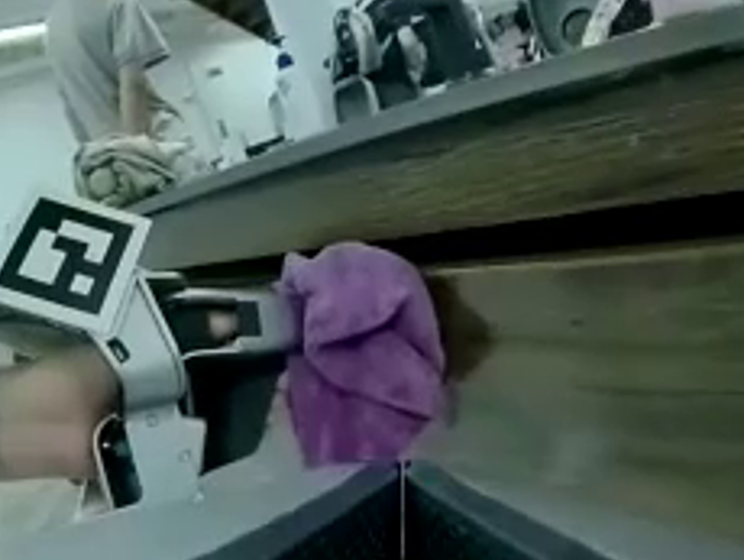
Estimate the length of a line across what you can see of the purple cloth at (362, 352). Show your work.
Physical span ≈ 8.2 cm
Edges: (294, 354), (440, 350)
Apparent span = sqrt((440 - 294)^2 + (354 - 350)^2) = 146 px
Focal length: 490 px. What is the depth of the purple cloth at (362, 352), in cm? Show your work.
Distance = focal length * physical span / apparent span = 490 * 8.2 / 146 = 27.5 cm
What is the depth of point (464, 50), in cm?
62.9
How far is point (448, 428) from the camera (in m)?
0.31
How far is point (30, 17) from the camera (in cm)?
334.3
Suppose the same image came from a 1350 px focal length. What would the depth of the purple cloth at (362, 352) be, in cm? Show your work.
Distance = focal length * physical span / apparent span = 1350 * 8.2 / 146 = 75.8 cm
